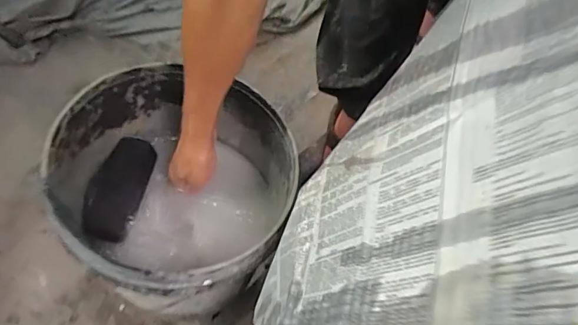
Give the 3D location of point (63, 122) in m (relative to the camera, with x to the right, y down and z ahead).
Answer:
(-0.274, -0.048, 0.559)

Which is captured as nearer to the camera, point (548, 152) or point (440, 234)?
point (548, 152)

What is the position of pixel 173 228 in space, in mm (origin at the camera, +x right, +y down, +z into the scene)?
(-167, 96, 666)

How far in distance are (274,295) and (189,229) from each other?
24.8 centimetres

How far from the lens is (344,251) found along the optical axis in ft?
1.144

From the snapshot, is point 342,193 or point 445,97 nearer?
point 445,97

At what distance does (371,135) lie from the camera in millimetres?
381

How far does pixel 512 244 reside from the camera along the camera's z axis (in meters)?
0.218

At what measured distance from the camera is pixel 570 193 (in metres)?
0.205

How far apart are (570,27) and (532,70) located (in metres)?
0.035

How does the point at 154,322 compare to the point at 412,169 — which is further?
the point at 154,322

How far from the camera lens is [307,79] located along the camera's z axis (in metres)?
1.482

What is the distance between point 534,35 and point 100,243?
0.577 m

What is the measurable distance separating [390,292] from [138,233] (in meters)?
0.465

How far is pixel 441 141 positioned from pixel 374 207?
0.225 feet

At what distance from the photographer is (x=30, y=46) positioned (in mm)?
1251

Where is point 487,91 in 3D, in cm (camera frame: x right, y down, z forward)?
(12.3, -4.4, 28.4)

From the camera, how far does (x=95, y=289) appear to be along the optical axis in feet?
3.705

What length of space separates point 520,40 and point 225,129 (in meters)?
0.470

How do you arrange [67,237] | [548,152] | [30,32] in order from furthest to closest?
[30,32] → [67,237] → [548,152]

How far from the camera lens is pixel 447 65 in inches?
13.30

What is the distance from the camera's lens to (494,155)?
256mm

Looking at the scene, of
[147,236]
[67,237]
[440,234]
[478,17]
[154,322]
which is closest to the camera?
[440,234]
